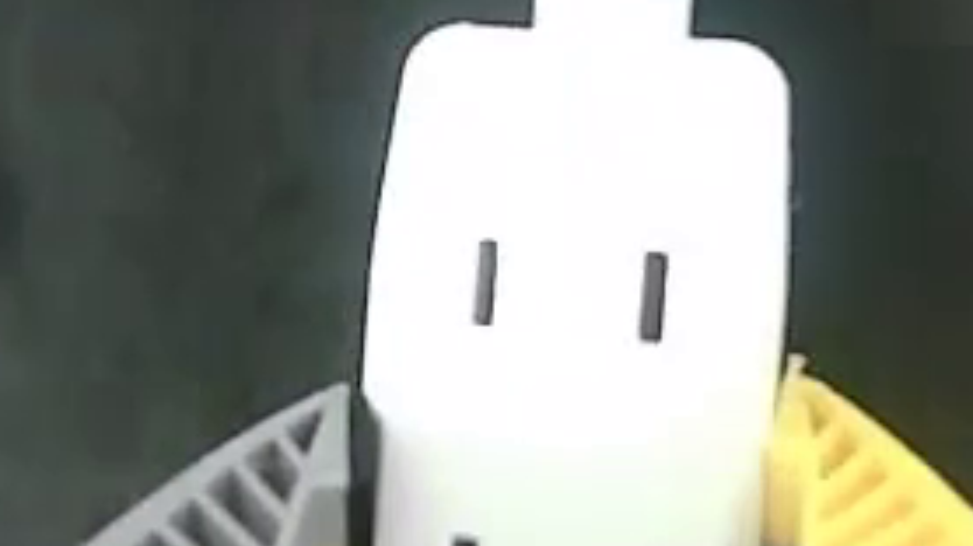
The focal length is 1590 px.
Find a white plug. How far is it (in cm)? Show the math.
Location: (586, 194)
Edge pixels: (370, 312), (781, 350)
Span in pixels = sqrt((781 - 370)^2 + (350 - 312)^2) = 413 px
Actual span ≈ 2.9 cm
Distance = focal length * actual span / span in pixels = 1590 * 2.9 / 413 = 11.2 cm
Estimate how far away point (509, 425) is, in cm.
11.3
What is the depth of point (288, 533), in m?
0.104
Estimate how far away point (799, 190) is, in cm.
13.2
